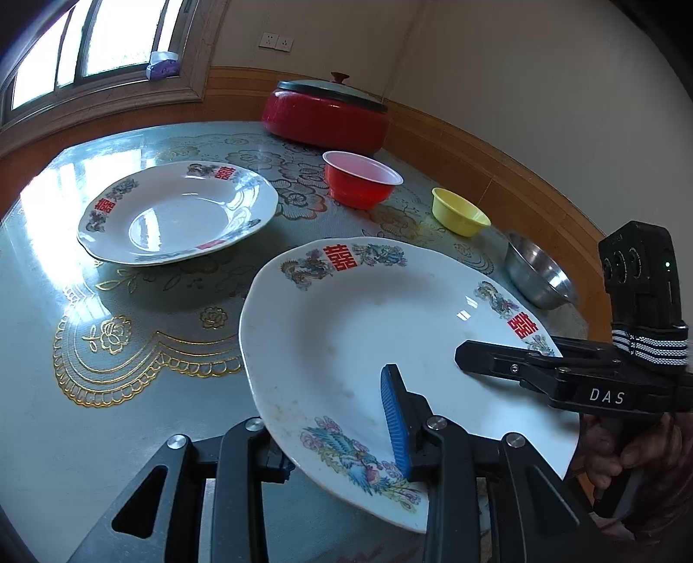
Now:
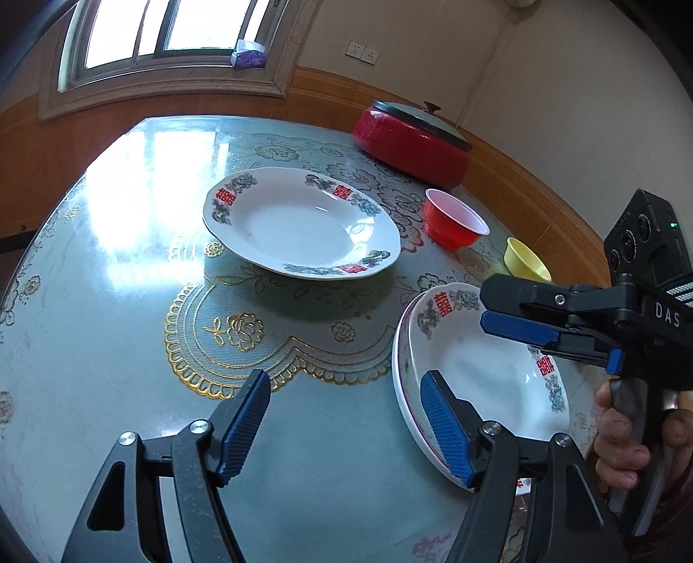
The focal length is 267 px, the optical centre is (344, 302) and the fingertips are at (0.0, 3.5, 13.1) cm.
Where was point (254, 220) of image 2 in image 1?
[132, 222]
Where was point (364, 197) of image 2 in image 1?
[247, 173]
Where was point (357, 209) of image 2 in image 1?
[238, 186]
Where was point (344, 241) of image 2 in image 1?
[221, 220]
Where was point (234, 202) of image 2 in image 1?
[113, 209]
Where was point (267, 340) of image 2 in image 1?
[135, 339]
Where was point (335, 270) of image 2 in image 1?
[189, 250]
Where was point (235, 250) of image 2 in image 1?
[97, 254]
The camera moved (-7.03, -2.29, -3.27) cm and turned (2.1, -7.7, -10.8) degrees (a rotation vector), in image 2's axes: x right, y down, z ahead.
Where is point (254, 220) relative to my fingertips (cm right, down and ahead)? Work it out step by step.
In image 1: (132, 222)
Lens distortion: too large to triangulate
Depth ≈ 25.7 cm
Right of the camera ≈ -9.4 cm
Down from the camera ≈ -8.5 cm
Offset = (right, down, depth) − fingertips = (-9.4, -8.5, 25.7) − (0.0, 3.5, 13.1) = (-9.4, -12.0, 12.6) cm
Would the fingertips close on that exact spot? no
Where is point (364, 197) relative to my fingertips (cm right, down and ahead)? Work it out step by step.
In image 1: (247, 173)
Lens distortion: too large to triangulate
Depth ≈ 31.4 cm
Right of the camera ≈ 2.5 cm
Down from the camera ≈ -13.0 cm
Offset = (right, down, depth) − fingertips = (2.5, -13.0, 31.4) − (0.0, 3.5, 13.1) = (2.5, -16.5, 18.3) cm
Would the fingertips close on that exact spot? no
